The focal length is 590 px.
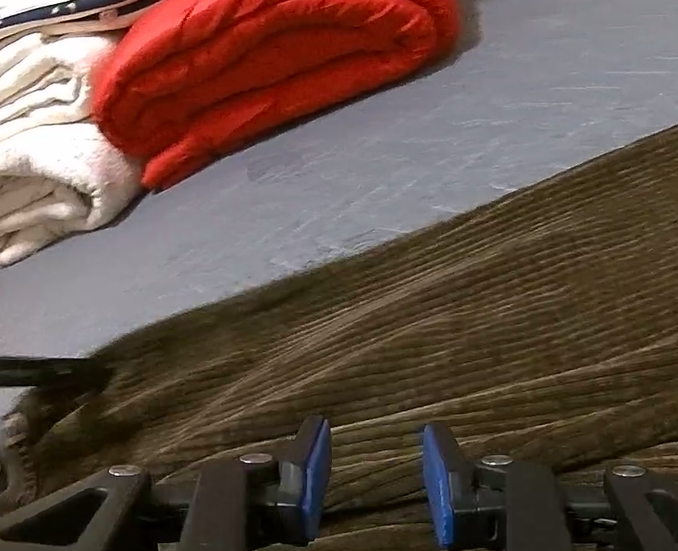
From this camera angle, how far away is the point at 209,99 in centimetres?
90.2

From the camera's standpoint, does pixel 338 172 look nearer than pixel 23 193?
Yes

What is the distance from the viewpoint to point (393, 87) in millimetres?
811

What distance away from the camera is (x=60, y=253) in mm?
1097

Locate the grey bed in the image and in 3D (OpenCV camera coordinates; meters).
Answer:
[660, 24], at (0.344, -0.278, 0.538)

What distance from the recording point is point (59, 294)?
865mm

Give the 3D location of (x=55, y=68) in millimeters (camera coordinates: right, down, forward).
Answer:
(-518, -375, 944)

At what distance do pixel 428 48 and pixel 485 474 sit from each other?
2.538 feet

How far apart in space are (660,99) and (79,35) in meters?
0.946

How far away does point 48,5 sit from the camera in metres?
0.928

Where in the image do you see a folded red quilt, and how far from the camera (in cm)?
(288,40), 81.0 cm

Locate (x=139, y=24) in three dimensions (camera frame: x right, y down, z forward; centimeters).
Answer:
(-33.0, -40.8, 87.3)

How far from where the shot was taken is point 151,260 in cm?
73.3

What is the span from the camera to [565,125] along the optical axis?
460 mm

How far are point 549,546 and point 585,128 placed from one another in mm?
438

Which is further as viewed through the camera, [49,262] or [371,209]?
[49,262]

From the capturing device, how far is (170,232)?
789 mm

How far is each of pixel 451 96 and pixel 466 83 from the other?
0.108ft

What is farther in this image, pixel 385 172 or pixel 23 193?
pixel 23 193
